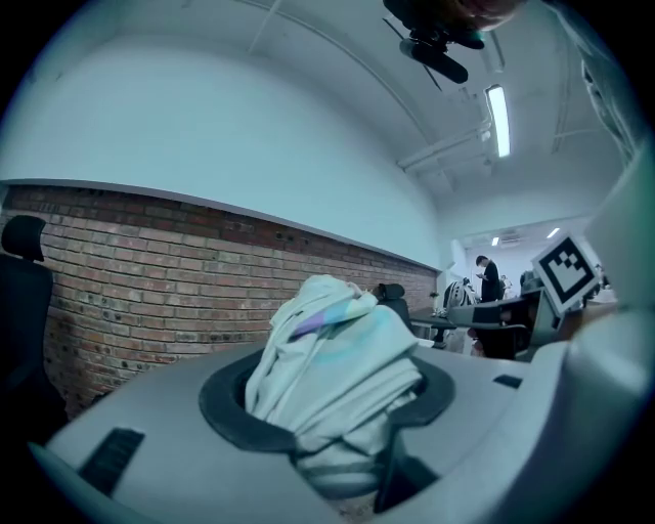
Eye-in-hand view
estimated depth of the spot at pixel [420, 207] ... 227.3 cm
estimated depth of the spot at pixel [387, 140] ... 190.2 cm
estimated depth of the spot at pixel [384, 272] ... 160.4 cm
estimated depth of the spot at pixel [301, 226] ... 91.0 cm
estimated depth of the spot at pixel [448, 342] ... 251.2 cm
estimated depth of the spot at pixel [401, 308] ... 146.9 cm
